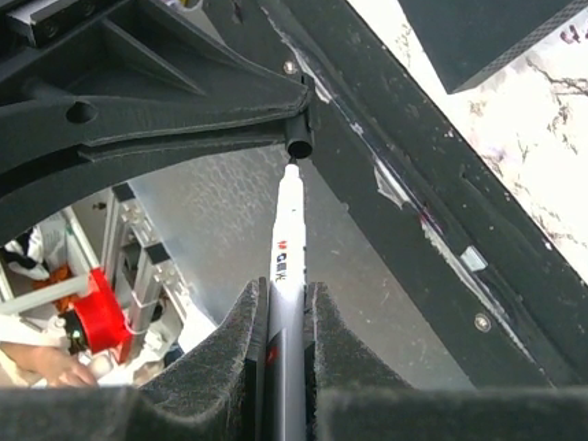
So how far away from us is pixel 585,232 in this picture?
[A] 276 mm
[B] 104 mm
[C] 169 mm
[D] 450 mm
A
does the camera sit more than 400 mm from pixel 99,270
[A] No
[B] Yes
B
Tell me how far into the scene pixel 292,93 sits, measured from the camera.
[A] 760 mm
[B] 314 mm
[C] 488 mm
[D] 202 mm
D
